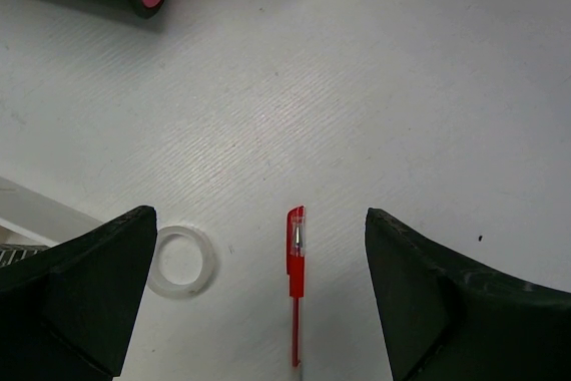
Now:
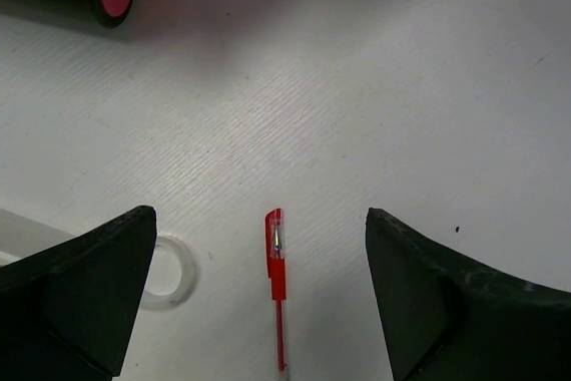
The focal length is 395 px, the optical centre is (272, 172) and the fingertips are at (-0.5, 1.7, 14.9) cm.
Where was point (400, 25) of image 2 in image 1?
[433, 29]
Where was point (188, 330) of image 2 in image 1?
[206, 320]
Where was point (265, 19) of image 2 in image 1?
[298, 16]
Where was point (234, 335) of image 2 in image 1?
[250, 328]
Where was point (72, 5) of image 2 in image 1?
out of view
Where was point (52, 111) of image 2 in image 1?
[84, 97]
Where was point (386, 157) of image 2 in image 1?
[411, 161]
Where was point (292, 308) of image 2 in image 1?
[310, 305]
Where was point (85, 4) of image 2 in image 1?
out of view
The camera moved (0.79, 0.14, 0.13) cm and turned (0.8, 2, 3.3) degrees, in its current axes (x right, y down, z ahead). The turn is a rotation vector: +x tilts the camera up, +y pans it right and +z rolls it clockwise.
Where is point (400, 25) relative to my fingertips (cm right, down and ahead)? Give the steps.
In image 1: (433, 29)
Lens distortion: small
With the camera's turn undone = (433, 29) rotated by (-0.8, -2, -3.3) degrees = (408, 29)
Shift in x = 408 - 400 = 8 px, too small to triangulate
Depth: about 31.2 cm
Right of the camera = (x - centre x) * depth / focal length = (400 - 272) * 31.2 / 395 = 10.1 cm
Down from the camera = (y - centre y) * depth / focal length = (25 - 172) * 31.2 / 395 = -11.6 cm
Offset = (right, down, depth) - fingertips = (10.1, -11.6, 31.2) - (-0.5, 1.7, 14.9) = (10.6, -13.3, 16.3) cm
Between the fingers? no
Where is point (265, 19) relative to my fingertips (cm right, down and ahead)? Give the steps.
In image 1: (298, 16)
Lens distortion: small
With the camera's turn undone = (298, 16) rotated by (-0.8, -2, -3.3) degrees = (275, 22)
Shift in x = 275 - 265 = 10 px
Pixels from centre = 275 - 272 = 3 px
Depth = (focal length * move right - pixels from centre * move ahead) / shift = (395 * 0.79 - 3 * 0.13) / 10 = (312.05 - 0.39) / 10 = 311.66 / 10 = 31.2 cm
Right of the camera = (x - centre x) * depth / focal length = (265 - 272) * 31.2 / 395 = -0.6 cm
Down from the camera = (y - centre y) * depth / focal length = (19 - 172) * 31.2 / 395 = -12.1 cm
Offset = (right, down, depth) - fingertips = (-0.6, -12.1, 31.2) - (-0.5, 1.7, 14.9) = (-0.1, -13.8, 16.3) cm
Between the fingers? no
